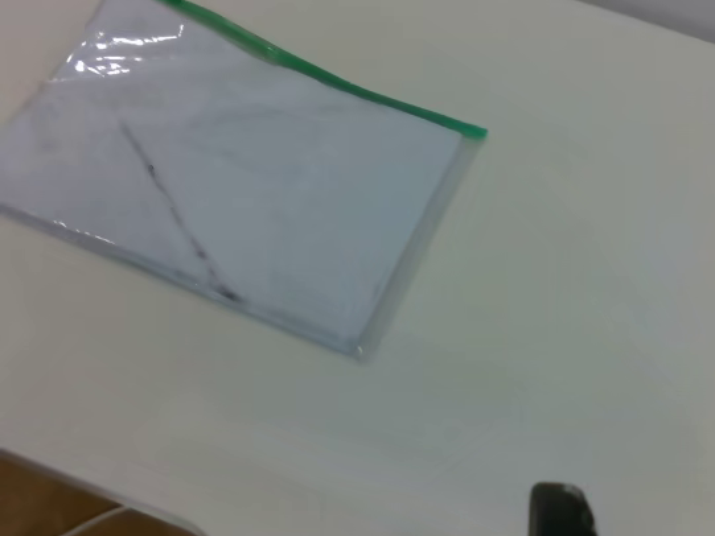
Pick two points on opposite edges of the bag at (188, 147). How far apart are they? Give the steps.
Actual size: about 32.8 cm
Opposite edges: (41, 83), (425, 251)
Size in the image = sqrt((425 - 41)^2 + (251 - 83)^2) = 419 px
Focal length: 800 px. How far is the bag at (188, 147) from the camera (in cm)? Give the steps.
Depth = focal length * actual size / size in the image = 800 * 32.8 / 419 = 62.6 cm
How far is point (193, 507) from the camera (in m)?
0.467
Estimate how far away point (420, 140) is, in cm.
63.7
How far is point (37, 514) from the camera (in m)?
1.320
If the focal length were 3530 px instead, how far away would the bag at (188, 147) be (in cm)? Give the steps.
Depth = focal length * actual size / size in the image = 3530 * 32.8 / 419 = 276.3 cm
